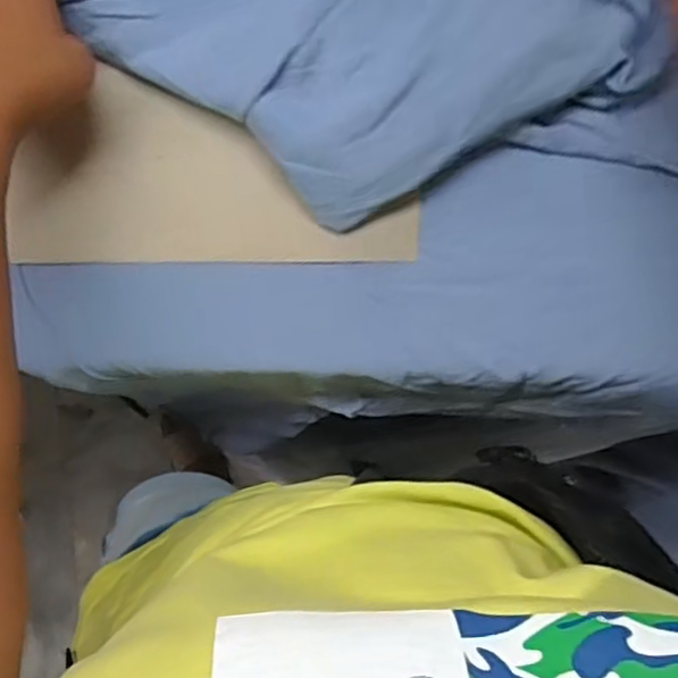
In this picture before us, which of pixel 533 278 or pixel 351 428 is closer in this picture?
pixel 533 278

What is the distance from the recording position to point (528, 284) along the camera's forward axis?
1.602 ft

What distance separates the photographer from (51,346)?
435 mm

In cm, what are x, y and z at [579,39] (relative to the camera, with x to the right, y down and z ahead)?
(11.7, -14.8, 46.0)

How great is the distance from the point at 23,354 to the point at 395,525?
10.13 inches

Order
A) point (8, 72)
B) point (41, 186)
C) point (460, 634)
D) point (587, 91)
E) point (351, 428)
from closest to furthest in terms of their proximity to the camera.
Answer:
point (460, 634) → point (8, 72) → point (41, 186) → point (587, 91) → point (351, 428)

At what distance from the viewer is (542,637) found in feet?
0.723

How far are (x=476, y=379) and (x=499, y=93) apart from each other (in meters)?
0.157

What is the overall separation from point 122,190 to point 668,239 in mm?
326

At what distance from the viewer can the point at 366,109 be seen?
43.6 centimetres

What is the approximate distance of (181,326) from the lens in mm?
462

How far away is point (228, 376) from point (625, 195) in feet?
0.831

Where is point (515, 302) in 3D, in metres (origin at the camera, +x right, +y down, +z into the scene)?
(0.101, -0.016, 0.486)

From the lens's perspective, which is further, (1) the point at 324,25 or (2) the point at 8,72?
(1) the point at 324,25

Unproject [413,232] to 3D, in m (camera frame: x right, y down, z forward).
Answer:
(0.039, -0.058, 0.476)

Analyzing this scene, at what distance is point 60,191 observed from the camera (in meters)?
0.440

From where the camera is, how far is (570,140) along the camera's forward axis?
487mm

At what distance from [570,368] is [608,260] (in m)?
0.065

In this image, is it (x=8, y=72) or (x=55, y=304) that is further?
(x=55, y=304)

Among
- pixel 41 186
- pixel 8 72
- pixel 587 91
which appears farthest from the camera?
pixel 587 91

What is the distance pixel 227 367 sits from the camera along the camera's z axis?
46.5 cm

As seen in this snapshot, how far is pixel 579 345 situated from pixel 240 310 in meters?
0.211

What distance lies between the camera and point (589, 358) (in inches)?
19.36
